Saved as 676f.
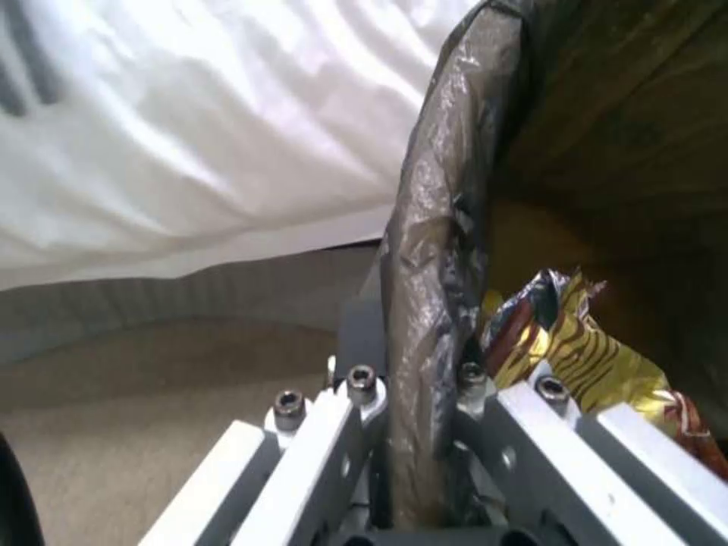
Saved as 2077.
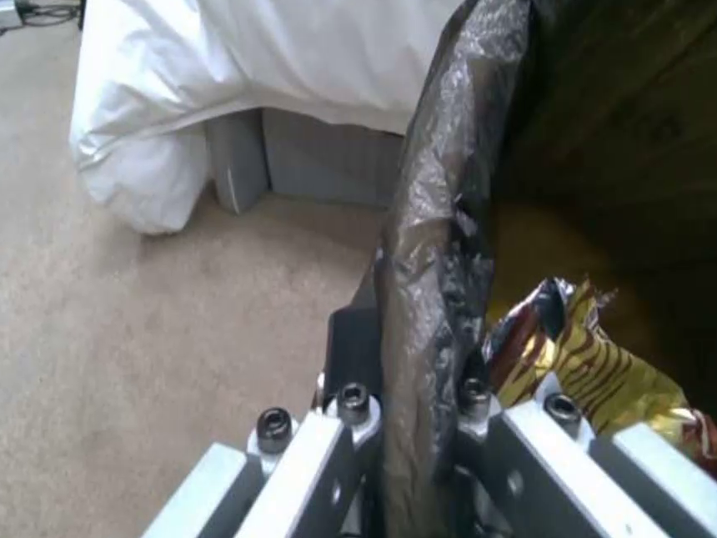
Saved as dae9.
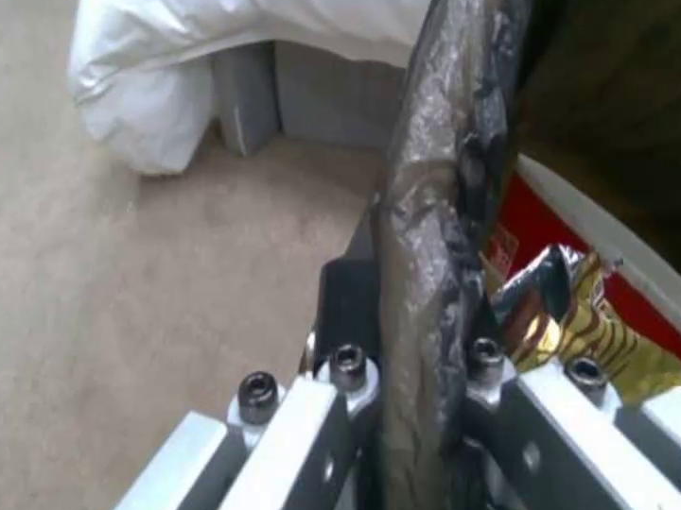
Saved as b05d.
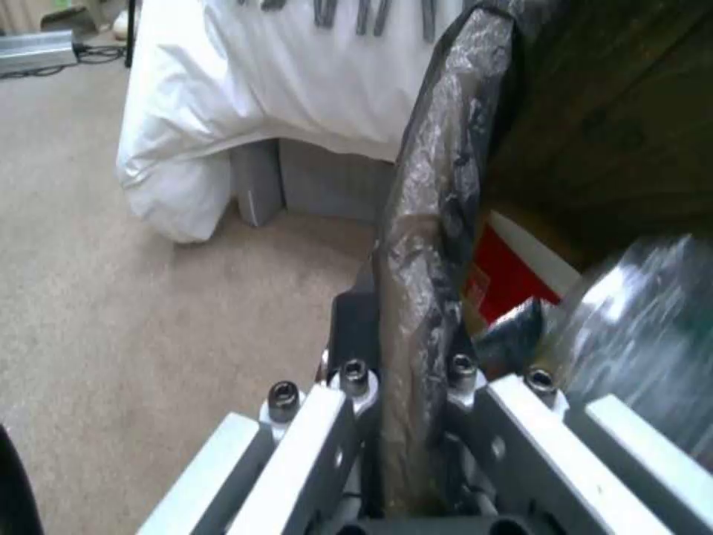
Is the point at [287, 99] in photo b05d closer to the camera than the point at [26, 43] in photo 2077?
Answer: yes
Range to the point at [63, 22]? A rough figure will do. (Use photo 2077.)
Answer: 129 cm
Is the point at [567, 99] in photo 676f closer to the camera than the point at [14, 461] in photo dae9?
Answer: yes
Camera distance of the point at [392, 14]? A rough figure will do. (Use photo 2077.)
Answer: 51 cm
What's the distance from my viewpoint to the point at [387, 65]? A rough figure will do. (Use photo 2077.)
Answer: 54 cm
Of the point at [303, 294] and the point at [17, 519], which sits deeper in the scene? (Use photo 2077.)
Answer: the point at [303, 294]
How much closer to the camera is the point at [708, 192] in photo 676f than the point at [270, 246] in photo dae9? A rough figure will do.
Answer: 56 cm
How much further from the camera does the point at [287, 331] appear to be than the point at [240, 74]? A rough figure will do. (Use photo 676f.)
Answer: 39 cm
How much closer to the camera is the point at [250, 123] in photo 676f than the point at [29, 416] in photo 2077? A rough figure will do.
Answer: 24 cm
